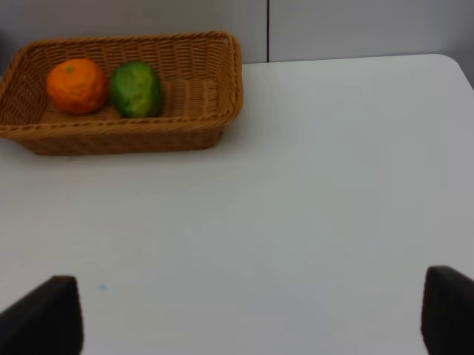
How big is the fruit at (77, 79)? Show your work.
Physical size ≈ 6.7 cm
Opposite edges: (77, 58), (77, 113)
Size in the image = 113 - 58 = 55 px
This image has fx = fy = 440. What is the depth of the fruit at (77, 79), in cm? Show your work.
Distance from the camera = focal length × physical size / size in the image = 440 × 6.7 / 55 = 53.6 cm
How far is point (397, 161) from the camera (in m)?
0.50
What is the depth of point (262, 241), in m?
0.44
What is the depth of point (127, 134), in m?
0.49
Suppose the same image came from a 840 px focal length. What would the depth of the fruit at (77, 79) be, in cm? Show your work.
Distance from the camera = focal length × physical size / size in the image = 840 × 6.7 / 55 = 102.3 cm
